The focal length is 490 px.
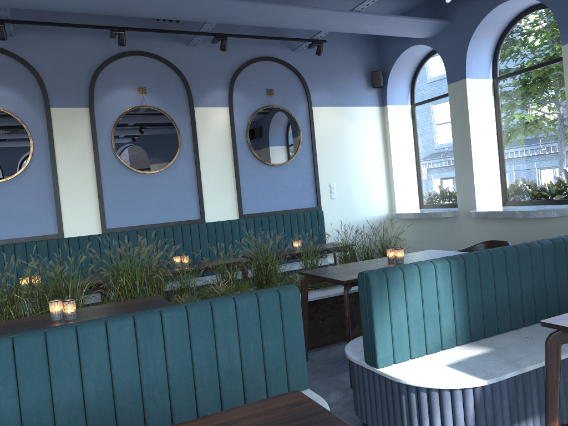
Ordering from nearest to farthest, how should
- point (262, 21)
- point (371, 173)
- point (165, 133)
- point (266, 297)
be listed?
point (266, 297) < point (262, 21) < point (165, 133) < point (371, 173)

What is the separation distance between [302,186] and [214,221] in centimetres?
141

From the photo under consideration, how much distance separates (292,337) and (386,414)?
713 millimetres

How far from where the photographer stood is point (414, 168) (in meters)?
7.94

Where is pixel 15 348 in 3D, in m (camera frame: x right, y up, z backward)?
(-1.00, -0.50, -1.83)

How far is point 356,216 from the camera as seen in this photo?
758 centimetres

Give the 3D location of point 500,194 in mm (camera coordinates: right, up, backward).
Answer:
(2867, 239, -6510)

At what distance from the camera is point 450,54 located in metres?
6.46

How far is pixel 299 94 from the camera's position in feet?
23.5

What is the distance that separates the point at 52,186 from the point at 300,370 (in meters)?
4.53

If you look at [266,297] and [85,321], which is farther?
[266,297]

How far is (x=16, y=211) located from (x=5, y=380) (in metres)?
4.32

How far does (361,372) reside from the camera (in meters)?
2.73

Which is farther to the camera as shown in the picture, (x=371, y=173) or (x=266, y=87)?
(x=371, y=173)

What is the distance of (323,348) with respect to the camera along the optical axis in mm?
4412

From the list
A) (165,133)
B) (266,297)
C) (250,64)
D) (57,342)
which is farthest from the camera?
(250,64)

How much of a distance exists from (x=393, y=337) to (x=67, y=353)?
1.57m

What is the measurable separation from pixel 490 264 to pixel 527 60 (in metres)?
4.20

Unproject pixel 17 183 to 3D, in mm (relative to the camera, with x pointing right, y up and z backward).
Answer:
(-3029, 331, -5591)

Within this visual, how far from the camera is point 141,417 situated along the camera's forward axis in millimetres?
2020

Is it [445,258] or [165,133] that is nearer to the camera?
[445,258]

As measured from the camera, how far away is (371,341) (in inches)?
101

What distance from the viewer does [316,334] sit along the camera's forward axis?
441 cm
